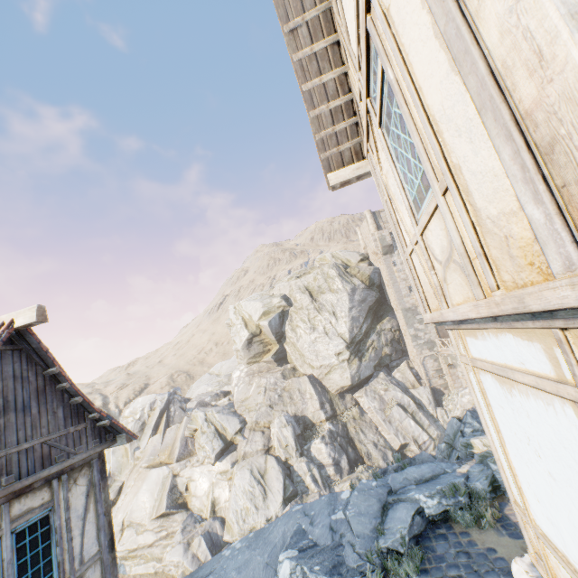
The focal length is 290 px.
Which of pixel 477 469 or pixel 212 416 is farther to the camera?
pixel 212 416

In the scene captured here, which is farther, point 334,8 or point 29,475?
point 29,475

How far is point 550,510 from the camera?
8.65 feet

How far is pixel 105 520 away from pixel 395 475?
7027mm

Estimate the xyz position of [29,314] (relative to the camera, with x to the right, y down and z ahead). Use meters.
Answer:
(-4.79, 0.48, 5.34)

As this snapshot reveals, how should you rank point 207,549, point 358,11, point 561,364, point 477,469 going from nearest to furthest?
1. point 561,364
2. point 358,11
3. point 477,469
4. point 207,549

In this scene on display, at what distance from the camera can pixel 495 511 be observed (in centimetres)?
570

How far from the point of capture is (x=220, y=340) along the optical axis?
2571 inches

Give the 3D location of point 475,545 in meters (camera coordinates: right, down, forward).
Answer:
(3.35, 4.60, 5.19)

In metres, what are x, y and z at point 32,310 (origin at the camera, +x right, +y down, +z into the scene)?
(-4.74, 0.39, 5.35)

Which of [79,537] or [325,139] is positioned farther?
[79,537]

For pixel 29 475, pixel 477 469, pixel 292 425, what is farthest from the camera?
pixel 292 425

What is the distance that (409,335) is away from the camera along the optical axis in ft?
105

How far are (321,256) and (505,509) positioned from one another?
35.5m

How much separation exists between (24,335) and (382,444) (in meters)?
28.6

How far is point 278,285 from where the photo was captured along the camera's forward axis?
1517 inches

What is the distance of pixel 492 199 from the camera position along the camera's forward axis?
1.63 m

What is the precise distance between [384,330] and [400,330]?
2.16m

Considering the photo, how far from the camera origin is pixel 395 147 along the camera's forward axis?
10.5 ft

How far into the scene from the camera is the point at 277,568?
17.4 feet

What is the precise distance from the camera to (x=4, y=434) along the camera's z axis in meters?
4.98

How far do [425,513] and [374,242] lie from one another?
101ft

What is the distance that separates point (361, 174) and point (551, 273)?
4606 mm
